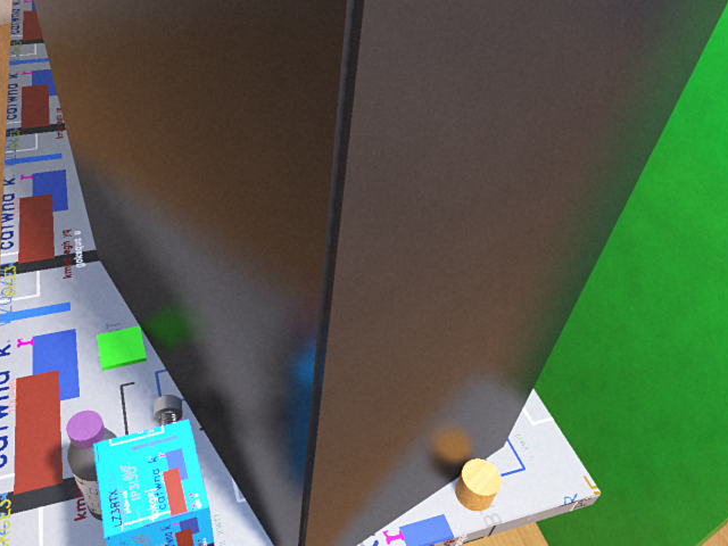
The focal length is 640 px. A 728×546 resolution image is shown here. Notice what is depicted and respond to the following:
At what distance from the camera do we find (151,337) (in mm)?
752

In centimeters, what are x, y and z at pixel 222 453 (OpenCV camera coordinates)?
(-14.8, 18.8, 66.1)

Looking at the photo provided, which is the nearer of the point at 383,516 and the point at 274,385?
the point at 274,385

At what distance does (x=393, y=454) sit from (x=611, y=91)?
0.317m

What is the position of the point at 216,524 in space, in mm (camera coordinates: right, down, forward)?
(-146, 250, 628)

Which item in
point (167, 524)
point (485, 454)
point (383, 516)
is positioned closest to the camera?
point (167, 524)

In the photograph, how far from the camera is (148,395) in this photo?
28.46 inches

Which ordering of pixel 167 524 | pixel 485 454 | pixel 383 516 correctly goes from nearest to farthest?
pixel 167 524 < pixel 383 516 < pixel 485 454

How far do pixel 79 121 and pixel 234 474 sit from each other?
40.1 cm

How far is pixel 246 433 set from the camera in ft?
1.811

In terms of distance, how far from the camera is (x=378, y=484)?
1.813 feet

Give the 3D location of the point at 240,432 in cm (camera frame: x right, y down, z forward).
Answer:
(-11.0, 14.3, 56.7)

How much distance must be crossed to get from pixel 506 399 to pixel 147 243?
1.226 ft

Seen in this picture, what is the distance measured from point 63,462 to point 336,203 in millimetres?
528

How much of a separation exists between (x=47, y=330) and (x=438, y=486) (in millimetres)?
503

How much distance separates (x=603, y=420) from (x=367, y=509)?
0.725 metres

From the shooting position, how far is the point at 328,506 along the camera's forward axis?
0.514 m

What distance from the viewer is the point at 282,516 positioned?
1.813 ft

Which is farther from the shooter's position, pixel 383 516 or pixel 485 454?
pixel 485 454

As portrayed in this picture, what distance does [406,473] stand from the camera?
0.582 metres

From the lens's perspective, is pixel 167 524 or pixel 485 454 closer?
pixel 167 524

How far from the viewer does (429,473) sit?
62.4 centimetres

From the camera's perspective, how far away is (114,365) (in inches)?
29.14
